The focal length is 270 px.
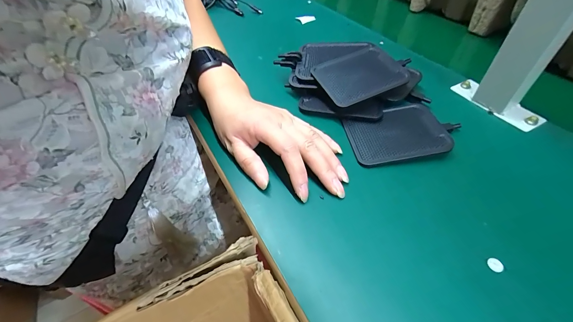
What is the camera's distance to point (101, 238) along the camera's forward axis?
0.28m

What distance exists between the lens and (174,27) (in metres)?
0.24

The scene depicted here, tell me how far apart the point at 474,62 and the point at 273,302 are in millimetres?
522

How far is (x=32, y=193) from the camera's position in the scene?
152mm

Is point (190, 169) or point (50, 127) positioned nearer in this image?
point (50, 127)

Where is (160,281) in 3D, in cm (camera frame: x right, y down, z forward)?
(-16.9, 16.1, 36.4)

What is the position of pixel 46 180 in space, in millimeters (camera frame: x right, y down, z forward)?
(-136, 11, 154)

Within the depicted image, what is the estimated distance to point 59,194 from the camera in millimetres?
168

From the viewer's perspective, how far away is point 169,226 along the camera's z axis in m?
0.33

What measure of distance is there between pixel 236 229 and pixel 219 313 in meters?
0.22

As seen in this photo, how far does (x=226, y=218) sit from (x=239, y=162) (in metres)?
0.18

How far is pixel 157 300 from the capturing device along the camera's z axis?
0.15 m

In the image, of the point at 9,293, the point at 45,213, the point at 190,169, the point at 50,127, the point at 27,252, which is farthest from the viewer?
the point at 9,293

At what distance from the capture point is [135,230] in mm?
304

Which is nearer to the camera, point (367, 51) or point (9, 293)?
point (367, 51)

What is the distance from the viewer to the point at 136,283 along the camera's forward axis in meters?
0.35

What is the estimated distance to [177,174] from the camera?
1.080 ft

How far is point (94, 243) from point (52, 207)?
0.439 ft

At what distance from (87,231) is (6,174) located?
157 mm

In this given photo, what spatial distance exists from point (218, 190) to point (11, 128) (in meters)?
0.30

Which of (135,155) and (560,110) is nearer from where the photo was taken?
(135,155)

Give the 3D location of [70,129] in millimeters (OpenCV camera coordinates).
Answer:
(-122, -18, 154)

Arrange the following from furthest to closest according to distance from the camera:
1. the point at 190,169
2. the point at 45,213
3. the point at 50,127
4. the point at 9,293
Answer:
the point at 9,293 → the point at 190,169 → the point at 45,213 → the point at 50,127
